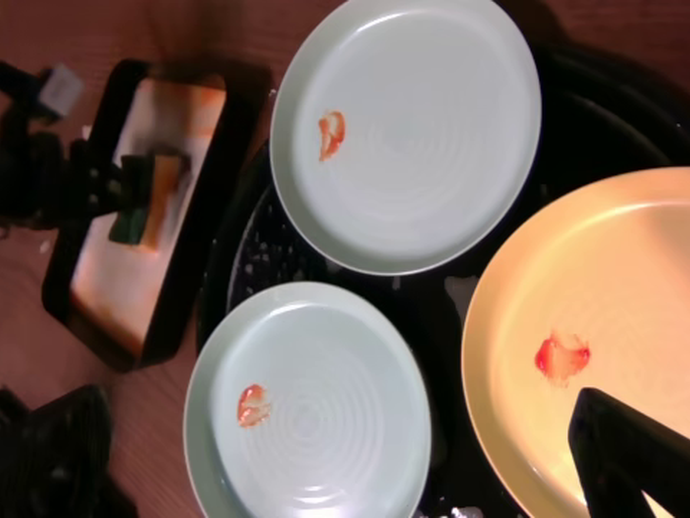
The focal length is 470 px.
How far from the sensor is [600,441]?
0.082 metres

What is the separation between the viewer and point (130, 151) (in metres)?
0.483

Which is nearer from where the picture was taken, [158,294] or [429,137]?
[429,137]

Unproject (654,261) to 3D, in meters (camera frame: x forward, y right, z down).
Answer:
(0.228, 0.150, 0.001)

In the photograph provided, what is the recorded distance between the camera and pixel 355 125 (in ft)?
1.066

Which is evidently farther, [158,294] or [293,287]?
[158,294]

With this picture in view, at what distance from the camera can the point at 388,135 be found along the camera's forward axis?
31.3cm

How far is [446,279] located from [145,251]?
0.298 meters

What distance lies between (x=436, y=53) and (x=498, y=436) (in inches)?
9.08

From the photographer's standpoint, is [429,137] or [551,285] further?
[429,137]

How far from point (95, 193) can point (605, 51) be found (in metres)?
0.371

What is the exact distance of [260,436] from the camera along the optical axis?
1.098 ft

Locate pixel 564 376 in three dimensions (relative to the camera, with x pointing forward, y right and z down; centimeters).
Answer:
(24.6, 11.5, 6.1)

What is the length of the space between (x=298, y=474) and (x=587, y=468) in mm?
266

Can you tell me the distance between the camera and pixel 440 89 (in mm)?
295

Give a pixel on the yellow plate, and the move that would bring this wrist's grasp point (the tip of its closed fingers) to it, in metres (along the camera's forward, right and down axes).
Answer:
[656,288], offset (0.132, 0.152, -0.020)

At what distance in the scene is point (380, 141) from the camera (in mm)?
316

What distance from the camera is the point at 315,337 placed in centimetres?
33.0
